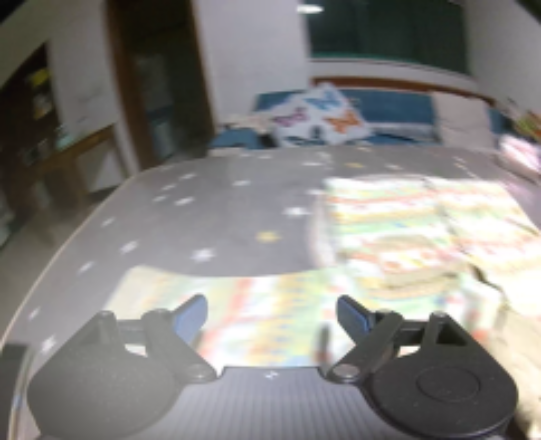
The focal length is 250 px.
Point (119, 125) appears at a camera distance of 6.1 feet.
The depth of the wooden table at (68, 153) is 4.4 feet.
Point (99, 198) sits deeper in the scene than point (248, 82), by 2.0 feet.
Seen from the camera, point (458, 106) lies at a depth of 4.5 feet.
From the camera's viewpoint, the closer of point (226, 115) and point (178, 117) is point (226, 115).
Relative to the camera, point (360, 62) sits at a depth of 6.2 feet.
